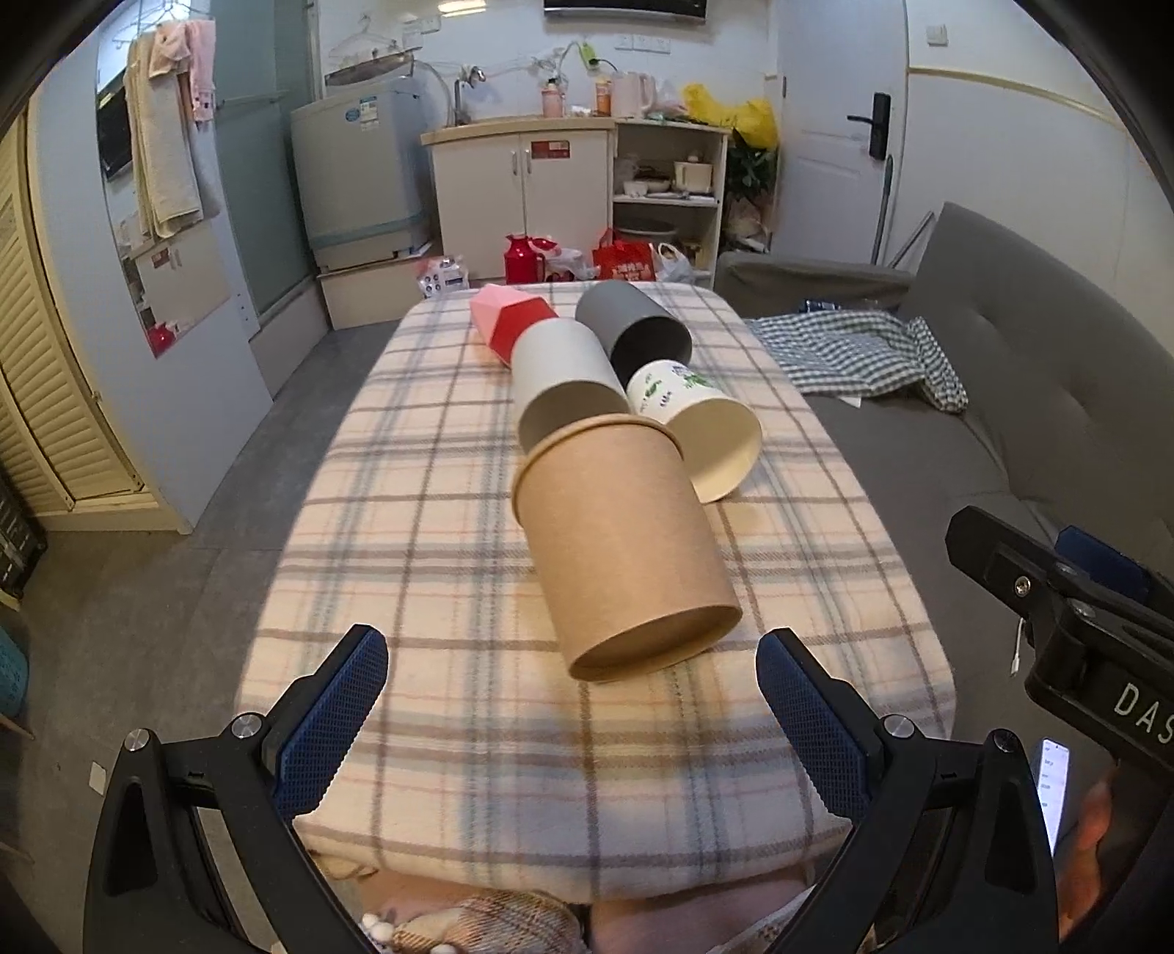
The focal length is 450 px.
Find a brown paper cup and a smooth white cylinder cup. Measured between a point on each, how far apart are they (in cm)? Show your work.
Brown paper cup: pixel (633, 577), depth ~ 15.2 cm
Smooth white cylinder cup: pixel (564, 379), depth ~ 24.5 cm
Gap in the image plane ~ 9.7 cm
Depth gap = 24.5 - 15.2 = 9.3 cm
Distance = sqrt(gap in the image plane**2 + depth gap**2) = sqrt(9.7**2 + 9.3**2) = 13.4 cm
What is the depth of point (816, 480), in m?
0.283
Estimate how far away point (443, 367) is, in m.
0.394
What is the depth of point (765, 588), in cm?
22.7
